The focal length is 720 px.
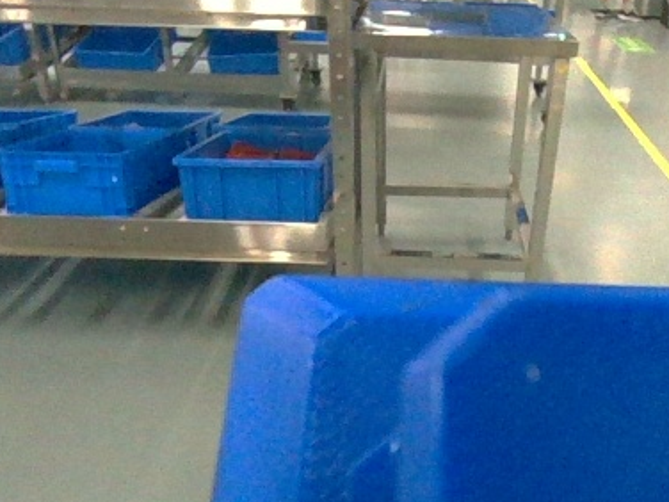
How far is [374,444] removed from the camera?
0.227 ft

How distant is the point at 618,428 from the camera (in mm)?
51

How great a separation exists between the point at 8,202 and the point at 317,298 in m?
2.03

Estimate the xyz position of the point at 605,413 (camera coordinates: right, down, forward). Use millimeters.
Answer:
(20, 12, 51)

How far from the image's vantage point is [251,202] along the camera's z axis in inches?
72.68

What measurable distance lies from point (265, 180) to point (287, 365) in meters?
1.76

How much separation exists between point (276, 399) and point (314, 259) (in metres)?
1.77

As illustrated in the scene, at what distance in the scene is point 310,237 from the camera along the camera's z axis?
1831 mm

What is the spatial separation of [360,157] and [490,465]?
190.7cm

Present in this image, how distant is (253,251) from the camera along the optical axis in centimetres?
186.0

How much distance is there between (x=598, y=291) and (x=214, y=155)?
6.894ft

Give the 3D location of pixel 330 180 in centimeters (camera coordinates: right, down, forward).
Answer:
(-0.7, -18.3, 197.4)

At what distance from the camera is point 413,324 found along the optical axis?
0.07 metres

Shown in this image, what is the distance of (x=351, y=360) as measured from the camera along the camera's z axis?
0.241ft

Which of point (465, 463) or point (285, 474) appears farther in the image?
point (285, 474)

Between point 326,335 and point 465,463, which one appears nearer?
point 465,463

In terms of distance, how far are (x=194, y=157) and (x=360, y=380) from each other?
76.32 inches

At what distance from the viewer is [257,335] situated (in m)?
0.08

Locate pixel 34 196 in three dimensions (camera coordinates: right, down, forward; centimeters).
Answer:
(-74.2, -12.8, 193.3)

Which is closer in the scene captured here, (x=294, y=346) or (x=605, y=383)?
(x=605, y=383)

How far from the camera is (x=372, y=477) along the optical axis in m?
0.07
